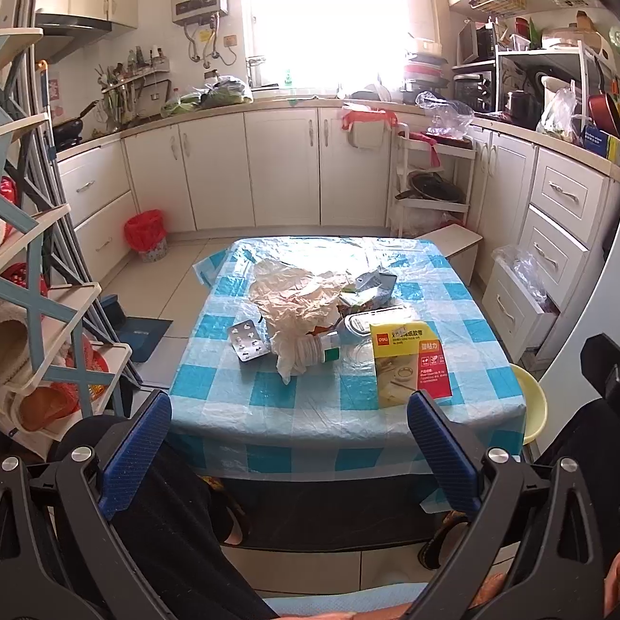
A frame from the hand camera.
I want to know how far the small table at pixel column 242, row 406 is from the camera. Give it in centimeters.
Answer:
34.8 cm
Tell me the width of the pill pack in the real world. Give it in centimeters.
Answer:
4.7 cm
